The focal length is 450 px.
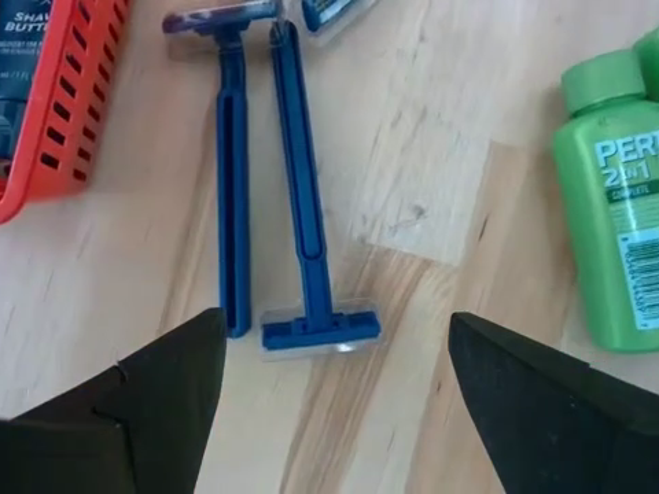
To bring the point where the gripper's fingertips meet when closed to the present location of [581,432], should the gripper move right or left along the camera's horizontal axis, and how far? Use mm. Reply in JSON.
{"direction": "right", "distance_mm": 34}

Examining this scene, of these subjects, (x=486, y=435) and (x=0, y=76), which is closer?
(x=486, y=435)

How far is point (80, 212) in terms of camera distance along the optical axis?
15.4 centimetres

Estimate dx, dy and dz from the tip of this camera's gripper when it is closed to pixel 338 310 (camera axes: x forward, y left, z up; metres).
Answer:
(0.052, -0.001, -0.003)

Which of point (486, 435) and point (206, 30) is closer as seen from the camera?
point (486, 435)

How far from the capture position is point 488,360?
0.091 meters

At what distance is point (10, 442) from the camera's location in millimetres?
36

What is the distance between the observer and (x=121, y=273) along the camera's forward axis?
154 mm

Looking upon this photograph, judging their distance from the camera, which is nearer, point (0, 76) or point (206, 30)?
point (0, 76)

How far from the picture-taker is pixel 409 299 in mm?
164

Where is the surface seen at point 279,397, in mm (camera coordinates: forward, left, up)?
(158, 18, -54)

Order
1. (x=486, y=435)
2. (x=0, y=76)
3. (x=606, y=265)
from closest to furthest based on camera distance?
(x=486, y=435), (x=0, y=76), (x=606, y=265)

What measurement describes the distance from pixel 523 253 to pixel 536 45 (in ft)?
0.256

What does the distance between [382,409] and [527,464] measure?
8.6 cm

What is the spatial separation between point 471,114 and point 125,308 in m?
0.145

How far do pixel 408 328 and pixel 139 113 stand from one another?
125 mm

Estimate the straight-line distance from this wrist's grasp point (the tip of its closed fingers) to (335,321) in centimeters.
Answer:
4.1

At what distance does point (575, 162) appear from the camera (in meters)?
0.152

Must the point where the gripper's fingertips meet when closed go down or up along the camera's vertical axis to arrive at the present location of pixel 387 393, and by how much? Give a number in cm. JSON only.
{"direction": "down", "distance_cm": 3.3}

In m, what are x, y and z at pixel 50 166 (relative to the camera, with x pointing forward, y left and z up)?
(0.116, 0.076, 0.022)

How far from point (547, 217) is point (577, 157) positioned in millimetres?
26

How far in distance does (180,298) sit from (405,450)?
98 millimetres

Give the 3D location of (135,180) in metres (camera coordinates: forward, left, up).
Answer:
(0.156, 0.070, 0.024)

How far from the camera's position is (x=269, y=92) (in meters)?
0.162

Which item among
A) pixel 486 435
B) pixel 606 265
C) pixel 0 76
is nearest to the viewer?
pixel 486 435

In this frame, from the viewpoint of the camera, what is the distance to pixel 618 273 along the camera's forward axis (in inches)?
5.75

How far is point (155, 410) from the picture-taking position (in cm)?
6.5
